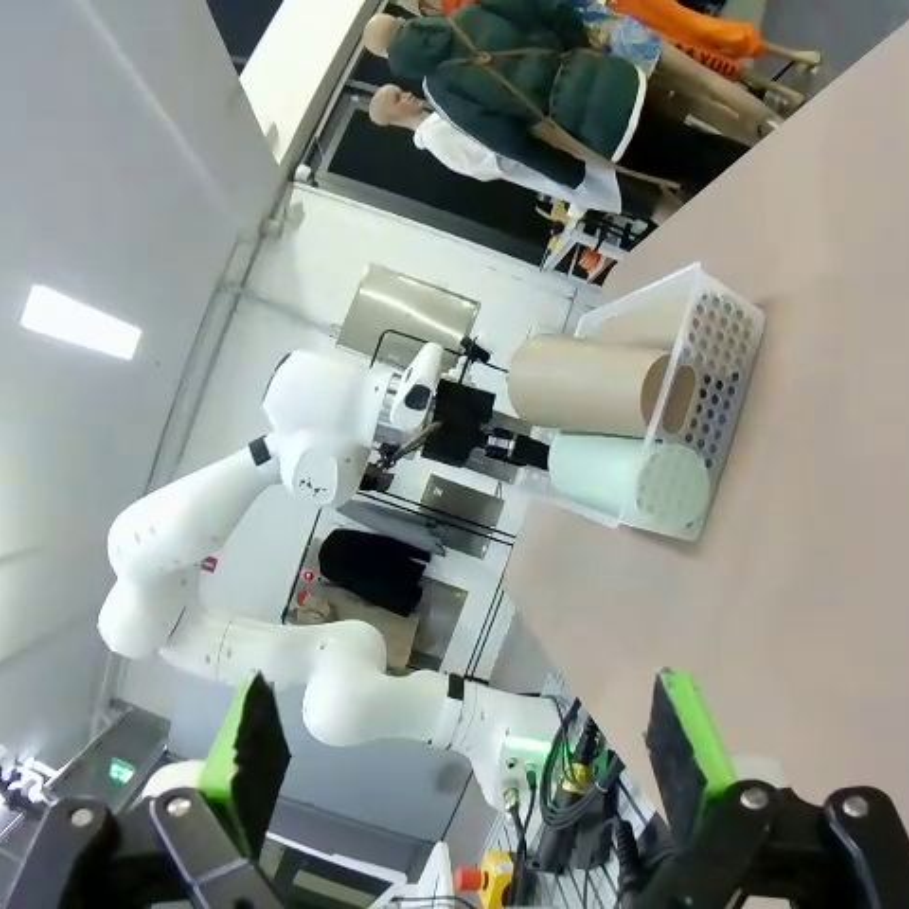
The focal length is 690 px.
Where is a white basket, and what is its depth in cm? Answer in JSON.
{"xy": [688, 317], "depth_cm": 47.4}
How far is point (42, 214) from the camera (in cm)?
193.9
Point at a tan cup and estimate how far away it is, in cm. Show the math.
Pixel: (578, 387)
Endpoints: (580, 430), (592, 341)
Span in the image = sqrt((592 - 580)^2 + (430 - 341)^2) = 90 px
Real span: about 7.2 cm
Distance from the camera = focal length * real span / span in the image = 690 * 7.2 / 90 = 55.2 cm
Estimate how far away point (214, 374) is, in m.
4.30
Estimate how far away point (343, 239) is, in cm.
429.2
